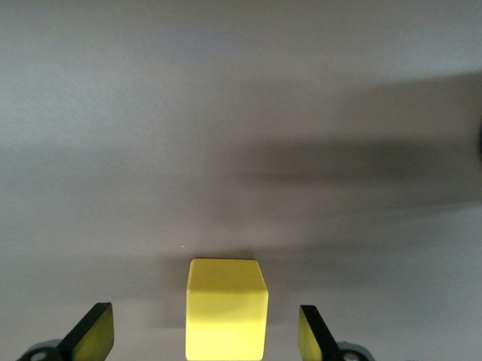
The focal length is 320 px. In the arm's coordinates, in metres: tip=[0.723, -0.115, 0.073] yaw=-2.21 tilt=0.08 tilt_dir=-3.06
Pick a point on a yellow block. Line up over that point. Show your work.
Yellow block: at (226, 298)
Going straight down, the gripper lands at: (209, 284)
Gap right in the picture: about 0.011 m
Gap up in the picture: about -0.007 m
Picture right, in the arm's axes = (cos(yaw), sin(yaw)) = (cos(-2.21), sin(-2.21)) = (-0.597, -0.803)
Picture up, in the arm's axes = (-sin(yaw), cos(yaw)) = (0.803, -0.597)
Move = gap right * picture right + gap up * picture up = 0.011 * (-0.597, -0.803) + (-0.007) * (0.803, -0.597) = (-0.012, -0.005) m
Goal = tip + move = (0.723, -0.115) + (-0.012, -0.005) = (0.711, -0.120) m
Distance to move = sqrt((-0.012)^2 + (-0.005)^2) = 0.013 m
Lined up already (within 0.02 m)? 0.013 < 0.02, so yes
